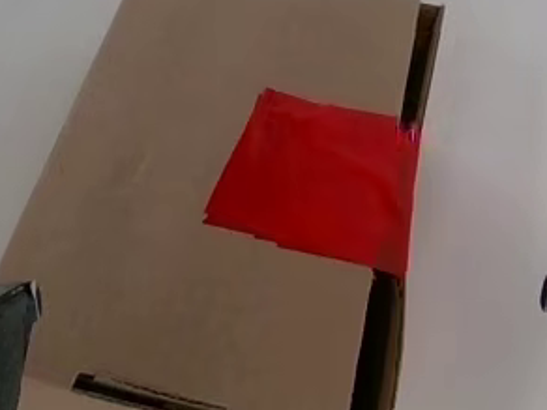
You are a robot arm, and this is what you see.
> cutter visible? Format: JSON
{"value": false}
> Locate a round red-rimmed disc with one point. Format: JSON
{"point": null}
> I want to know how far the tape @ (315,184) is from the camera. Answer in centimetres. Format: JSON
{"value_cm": 17.2}
